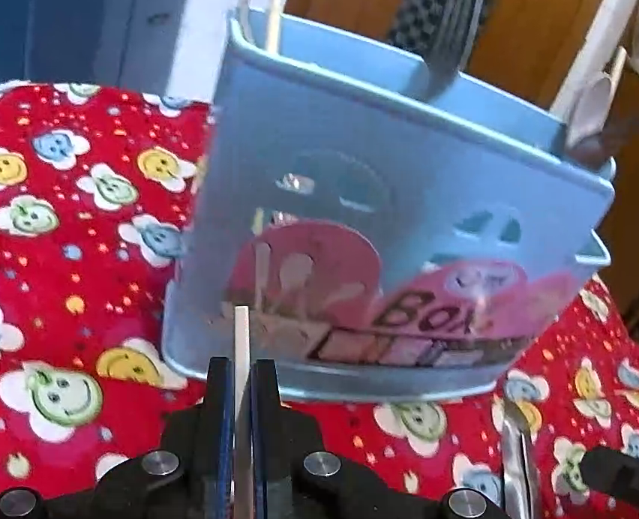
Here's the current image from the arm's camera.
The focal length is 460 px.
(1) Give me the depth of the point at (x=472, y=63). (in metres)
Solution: 1.25
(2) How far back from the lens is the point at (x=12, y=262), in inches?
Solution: 8
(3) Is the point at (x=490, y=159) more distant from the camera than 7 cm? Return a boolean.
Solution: True
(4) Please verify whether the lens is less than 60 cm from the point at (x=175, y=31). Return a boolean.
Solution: False
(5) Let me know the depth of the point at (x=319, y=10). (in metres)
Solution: 1.18
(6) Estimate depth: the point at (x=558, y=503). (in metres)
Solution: 0.20
